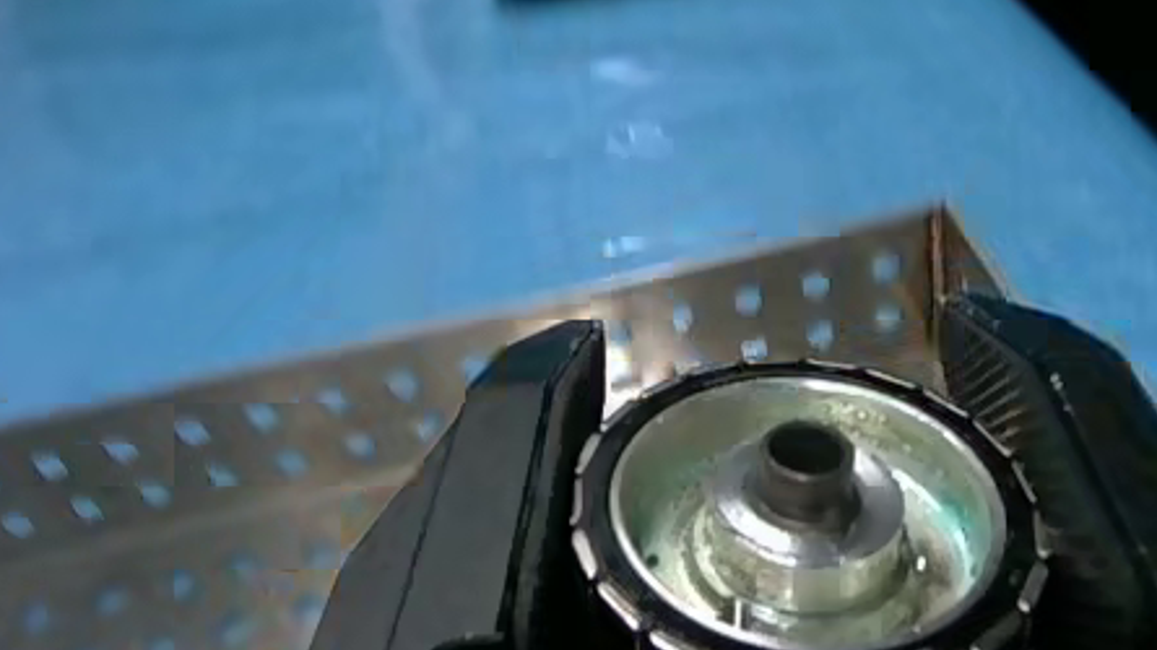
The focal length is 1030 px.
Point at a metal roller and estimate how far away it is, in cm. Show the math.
Pixel: (809, 544)
Edges: (591, 590), (1041, 590)
Size in pixels = 1041 - 591 = 450 px
Real size ~ 3.0 cm
Depth = focal length * real size / size in pixels = 1030 * 3.0 / 450 = 6.9 cm
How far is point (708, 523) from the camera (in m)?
0.073
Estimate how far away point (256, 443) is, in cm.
20.0
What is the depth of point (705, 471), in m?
0.081
